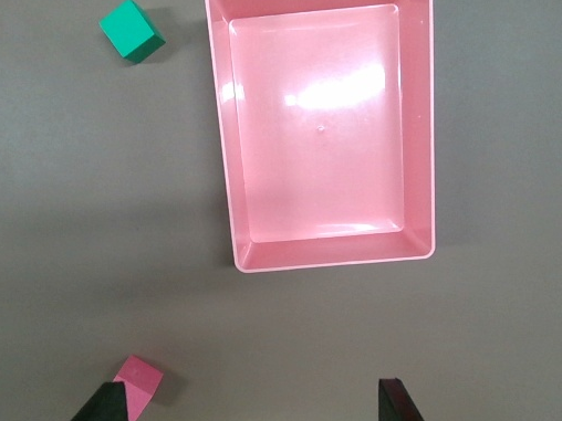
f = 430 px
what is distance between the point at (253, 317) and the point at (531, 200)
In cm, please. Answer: roughly 42.5 centimetres
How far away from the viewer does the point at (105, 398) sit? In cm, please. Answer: roughly 13.2 centimetres
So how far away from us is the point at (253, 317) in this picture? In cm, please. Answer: roughly 63.0 centimetres
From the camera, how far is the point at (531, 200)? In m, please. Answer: roughly 0.585 metres
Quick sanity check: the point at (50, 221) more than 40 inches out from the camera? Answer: nope
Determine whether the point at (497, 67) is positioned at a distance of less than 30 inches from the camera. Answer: yep
